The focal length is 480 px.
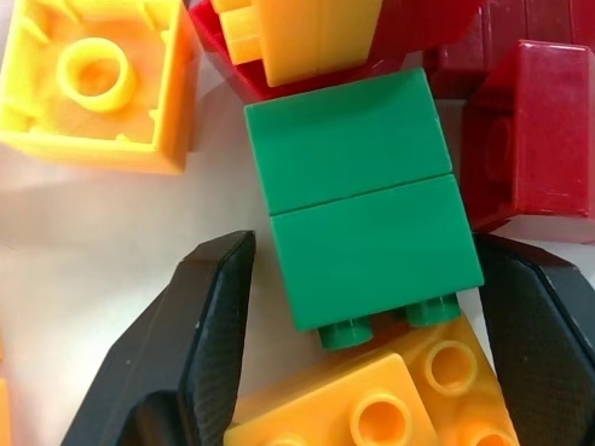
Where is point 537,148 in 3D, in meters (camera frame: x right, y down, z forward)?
(0.042, -0.013, 0.080)

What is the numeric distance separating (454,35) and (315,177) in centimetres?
3.8

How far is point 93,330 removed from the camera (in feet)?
0.334

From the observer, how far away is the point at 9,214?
0.347 feet

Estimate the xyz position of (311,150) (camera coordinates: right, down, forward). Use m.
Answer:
(0.003, -0.013, 0.085)

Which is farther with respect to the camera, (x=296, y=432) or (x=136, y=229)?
(x=136, y=229)

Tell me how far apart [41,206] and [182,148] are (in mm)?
34

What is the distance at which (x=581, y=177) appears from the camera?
7.7 cm

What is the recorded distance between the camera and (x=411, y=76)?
0.276ft

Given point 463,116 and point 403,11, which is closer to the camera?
point 403,11

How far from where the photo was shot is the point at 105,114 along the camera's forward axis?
0.092 metres

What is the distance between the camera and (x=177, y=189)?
10.6 cm

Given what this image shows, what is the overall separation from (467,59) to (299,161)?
0.139ft

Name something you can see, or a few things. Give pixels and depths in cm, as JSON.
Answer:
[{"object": "yellow brick", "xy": [358, 429], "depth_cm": 7.7}, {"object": "green block", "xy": [358, 200], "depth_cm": 8.3}, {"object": "red brick", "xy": [559, 145], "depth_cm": 7.9}]

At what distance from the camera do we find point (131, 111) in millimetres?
92

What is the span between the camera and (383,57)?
3.55 inches

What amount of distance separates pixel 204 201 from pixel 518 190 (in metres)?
0.063
